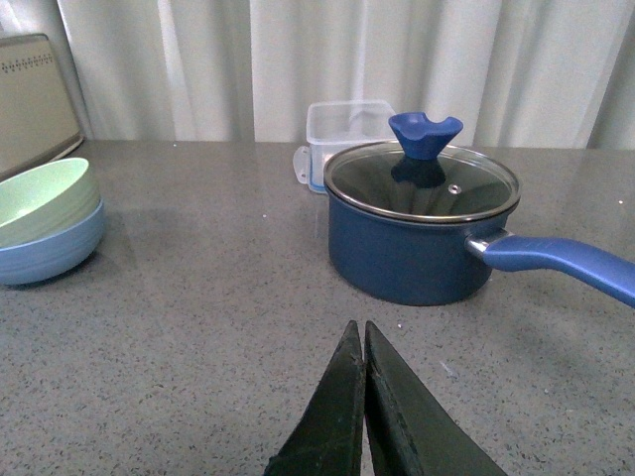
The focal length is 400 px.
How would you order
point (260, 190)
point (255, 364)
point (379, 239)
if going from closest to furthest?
point (255, 364)
point (379, 239)
point (260, 190)

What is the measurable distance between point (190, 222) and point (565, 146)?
0.642 meters

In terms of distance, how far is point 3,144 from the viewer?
52.5cm

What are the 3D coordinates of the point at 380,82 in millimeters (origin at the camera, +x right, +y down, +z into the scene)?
(102, -262, 643)

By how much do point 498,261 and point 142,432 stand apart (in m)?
0.253

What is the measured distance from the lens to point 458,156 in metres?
0.373

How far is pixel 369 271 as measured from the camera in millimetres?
326

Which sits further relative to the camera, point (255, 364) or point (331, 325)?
point (331, 325)

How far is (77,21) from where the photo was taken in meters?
0.610

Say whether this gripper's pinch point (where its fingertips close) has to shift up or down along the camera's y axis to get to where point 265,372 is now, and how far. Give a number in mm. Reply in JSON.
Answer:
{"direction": "down", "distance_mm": 67}

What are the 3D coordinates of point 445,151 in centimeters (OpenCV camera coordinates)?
(12.6, -9.0, 38.7)

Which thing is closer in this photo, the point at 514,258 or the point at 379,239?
the point at 514,258

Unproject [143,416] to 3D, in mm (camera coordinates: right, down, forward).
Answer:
(-109, 109, 245)

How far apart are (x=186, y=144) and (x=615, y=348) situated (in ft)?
2.188

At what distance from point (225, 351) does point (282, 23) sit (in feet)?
1.725

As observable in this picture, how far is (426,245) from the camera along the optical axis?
291 millimetres

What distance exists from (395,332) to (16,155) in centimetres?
57.2

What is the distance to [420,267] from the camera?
0.304 meters

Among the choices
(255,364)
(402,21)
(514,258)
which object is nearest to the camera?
(514,258)

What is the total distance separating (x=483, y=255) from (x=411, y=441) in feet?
0.788

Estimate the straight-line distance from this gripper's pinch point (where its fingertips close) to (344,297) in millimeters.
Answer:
244

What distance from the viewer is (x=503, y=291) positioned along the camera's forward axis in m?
0.348

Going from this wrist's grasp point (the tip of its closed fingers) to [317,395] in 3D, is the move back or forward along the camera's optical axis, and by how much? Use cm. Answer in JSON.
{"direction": "back", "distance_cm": 2.8}

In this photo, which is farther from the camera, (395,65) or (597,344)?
(395,65)

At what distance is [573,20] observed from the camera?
0.580 meters

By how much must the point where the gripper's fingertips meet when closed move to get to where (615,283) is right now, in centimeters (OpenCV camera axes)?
(15.2, -0.1, 11.0)

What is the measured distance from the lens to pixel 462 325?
31.2 centimetres
